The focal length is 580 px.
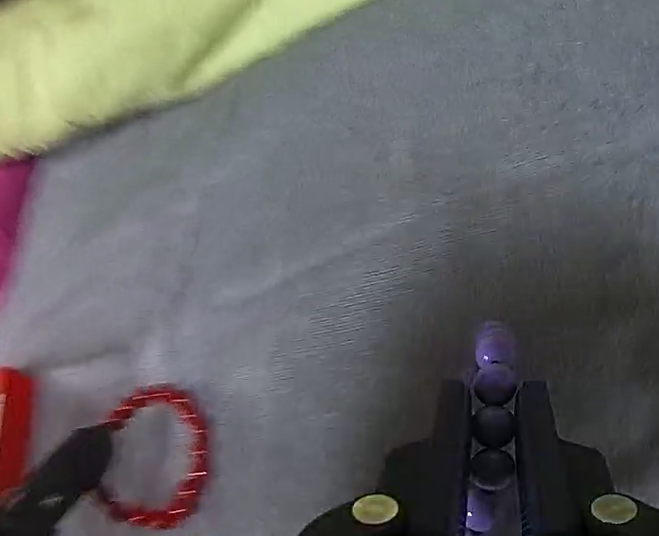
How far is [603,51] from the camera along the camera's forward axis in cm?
19.5

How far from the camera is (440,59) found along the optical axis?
25.8cm

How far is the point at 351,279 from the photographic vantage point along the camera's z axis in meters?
0.226

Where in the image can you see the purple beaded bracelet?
(495,411)

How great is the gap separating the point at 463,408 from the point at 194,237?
0.250m

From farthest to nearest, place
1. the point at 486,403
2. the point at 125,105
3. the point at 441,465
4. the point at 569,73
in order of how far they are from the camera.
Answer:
the point at 125,105 → the point at 569,73 → the point at 486,403 → the point at 441,465

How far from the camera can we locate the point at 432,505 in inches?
3.12

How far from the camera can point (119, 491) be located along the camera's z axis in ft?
0.903

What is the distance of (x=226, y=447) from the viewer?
232 millimetres

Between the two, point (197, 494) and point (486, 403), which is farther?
point (197, 494)

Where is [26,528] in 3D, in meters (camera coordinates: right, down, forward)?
(-0.105, 0.083, 0.160)

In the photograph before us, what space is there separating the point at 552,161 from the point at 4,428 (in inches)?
15.30

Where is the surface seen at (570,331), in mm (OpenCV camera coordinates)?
(68, 19, 156)

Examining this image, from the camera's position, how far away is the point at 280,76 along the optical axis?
0.360 m

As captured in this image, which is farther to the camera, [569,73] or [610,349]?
[569,73]

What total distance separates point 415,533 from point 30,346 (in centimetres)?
46.1

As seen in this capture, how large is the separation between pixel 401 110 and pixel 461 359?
0.129m

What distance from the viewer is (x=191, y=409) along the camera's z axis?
0.854ft
